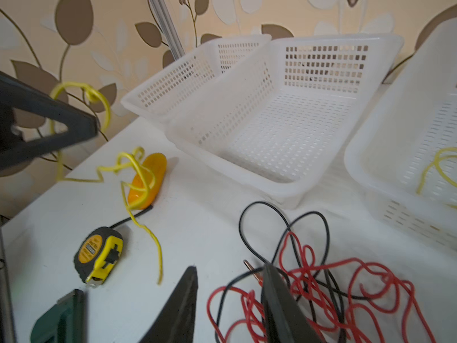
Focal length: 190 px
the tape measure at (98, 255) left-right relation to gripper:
left
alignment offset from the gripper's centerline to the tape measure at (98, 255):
19.5 centimetres to the left, 15.5 centimetres down
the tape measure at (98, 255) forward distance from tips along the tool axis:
14.2 centimetres
